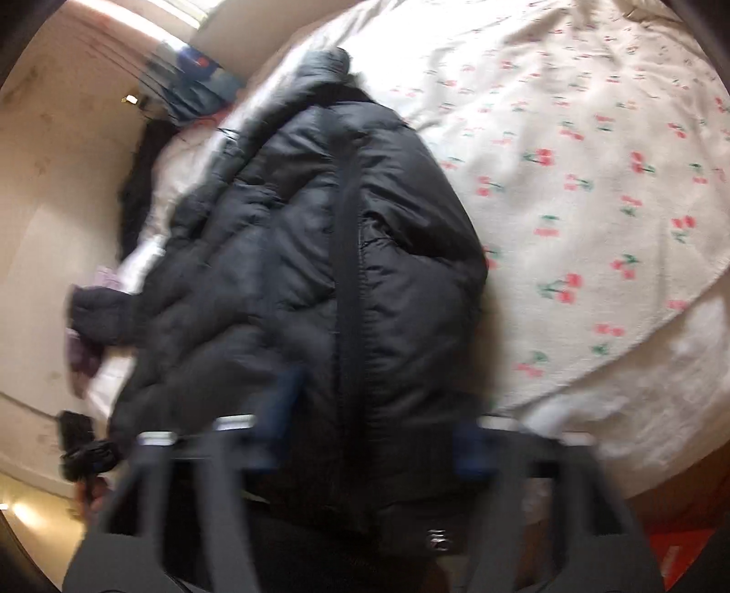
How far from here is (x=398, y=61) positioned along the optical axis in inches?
9.87

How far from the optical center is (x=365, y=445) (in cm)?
9.1

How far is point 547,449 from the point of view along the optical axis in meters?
0.053

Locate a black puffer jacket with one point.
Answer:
(320, 256)

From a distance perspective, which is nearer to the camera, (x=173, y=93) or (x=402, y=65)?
(x=402, y=65)

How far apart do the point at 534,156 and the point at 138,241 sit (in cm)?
114.7

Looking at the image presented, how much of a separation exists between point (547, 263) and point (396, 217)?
0.069 m

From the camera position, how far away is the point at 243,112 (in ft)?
2.234

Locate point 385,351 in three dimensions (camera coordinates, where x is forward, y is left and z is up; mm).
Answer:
(96, -8, -19)

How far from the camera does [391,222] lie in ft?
0.397

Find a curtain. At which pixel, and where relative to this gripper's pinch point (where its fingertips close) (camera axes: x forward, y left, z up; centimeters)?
[201, 87], offset (56.8, 60.6, 81.6)

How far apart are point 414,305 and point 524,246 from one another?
56mm

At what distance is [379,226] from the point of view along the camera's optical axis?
125 mm

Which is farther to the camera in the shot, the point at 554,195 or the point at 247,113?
the point at 247,113

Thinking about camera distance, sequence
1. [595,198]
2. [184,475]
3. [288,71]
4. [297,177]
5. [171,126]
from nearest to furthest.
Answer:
[184,475], [595,198], [297,177], [288,71], [171,126]

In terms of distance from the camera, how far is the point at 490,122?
0.445 feet

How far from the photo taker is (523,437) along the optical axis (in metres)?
0.060

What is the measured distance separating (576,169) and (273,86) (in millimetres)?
807

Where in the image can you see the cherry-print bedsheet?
(593, 183)

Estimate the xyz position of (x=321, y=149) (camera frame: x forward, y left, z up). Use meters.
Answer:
(0.167, 0.027, 0.097)
